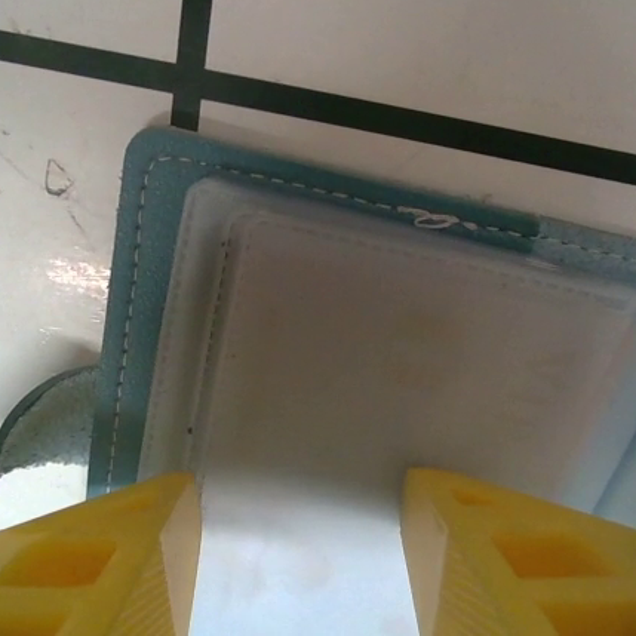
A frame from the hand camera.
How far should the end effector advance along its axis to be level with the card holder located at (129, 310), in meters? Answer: 0.009 meters.
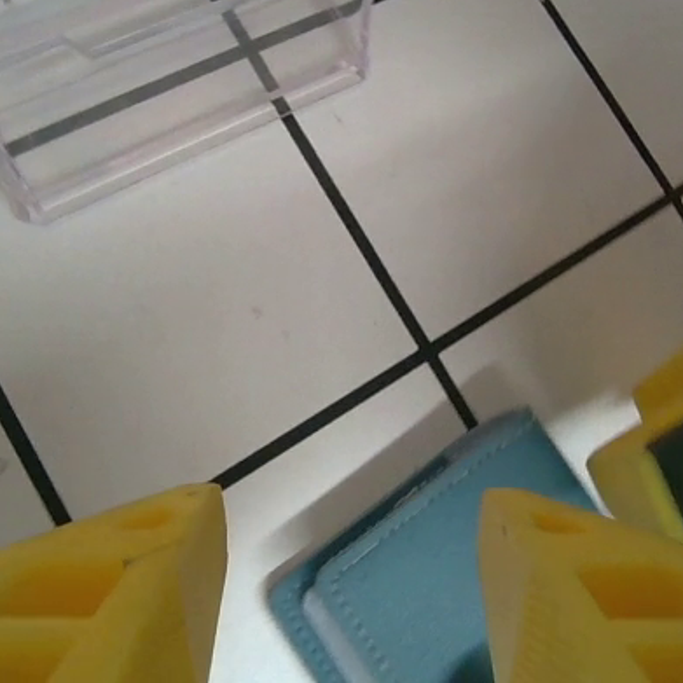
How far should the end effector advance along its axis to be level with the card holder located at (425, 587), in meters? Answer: 0.041 meters.
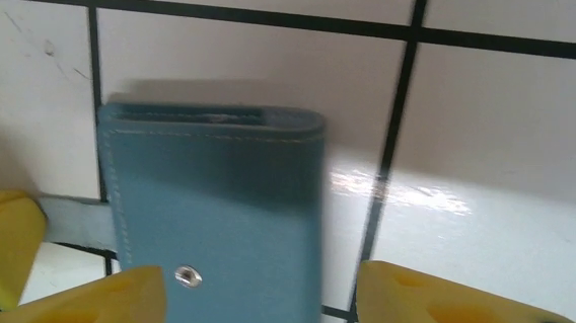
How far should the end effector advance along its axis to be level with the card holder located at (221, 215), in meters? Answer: 0.030 meters.
